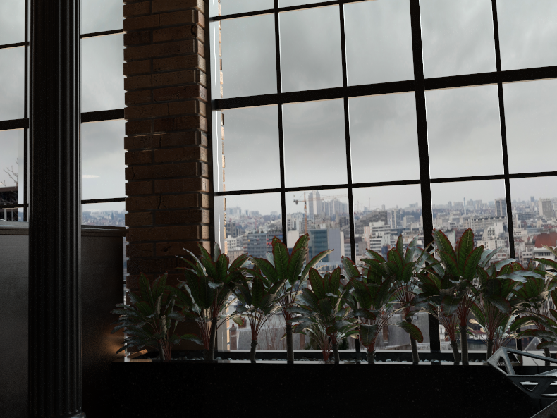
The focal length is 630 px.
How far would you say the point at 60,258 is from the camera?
2491 millimetres

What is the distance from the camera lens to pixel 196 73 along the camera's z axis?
11.8ft

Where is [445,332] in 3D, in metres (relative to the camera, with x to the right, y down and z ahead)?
(0.89, 0.66, 3.35)

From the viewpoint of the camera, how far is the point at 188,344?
3.50m

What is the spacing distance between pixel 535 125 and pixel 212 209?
6.00 feet

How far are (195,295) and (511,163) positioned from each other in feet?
5.90

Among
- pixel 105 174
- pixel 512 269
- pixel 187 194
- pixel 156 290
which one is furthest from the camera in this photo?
pixel 105 174

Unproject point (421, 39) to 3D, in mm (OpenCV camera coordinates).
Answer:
(780, -928, 3379)

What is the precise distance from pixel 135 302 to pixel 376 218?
4.48 feet

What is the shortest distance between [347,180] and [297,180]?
0.30 meters

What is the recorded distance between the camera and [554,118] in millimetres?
3265

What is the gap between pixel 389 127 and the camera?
3480mm

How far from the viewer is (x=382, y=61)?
3.51 metres

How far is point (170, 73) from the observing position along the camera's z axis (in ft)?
11.8

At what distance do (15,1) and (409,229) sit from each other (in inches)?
118

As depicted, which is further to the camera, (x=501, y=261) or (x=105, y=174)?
(x=105, y=174)

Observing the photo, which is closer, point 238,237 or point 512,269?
point 512,269

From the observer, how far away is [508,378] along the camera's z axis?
1.32 meters

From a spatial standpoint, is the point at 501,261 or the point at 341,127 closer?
the point at 501,261

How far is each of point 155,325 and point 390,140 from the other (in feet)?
5.26

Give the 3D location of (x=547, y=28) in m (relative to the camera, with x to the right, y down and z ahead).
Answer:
(1.44, -0.96, 3.30)

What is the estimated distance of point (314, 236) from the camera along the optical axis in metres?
3.56

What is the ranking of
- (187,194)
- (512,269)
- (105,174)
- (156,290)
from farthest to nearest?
(105,174), (187,194), (156,290), (512,269)
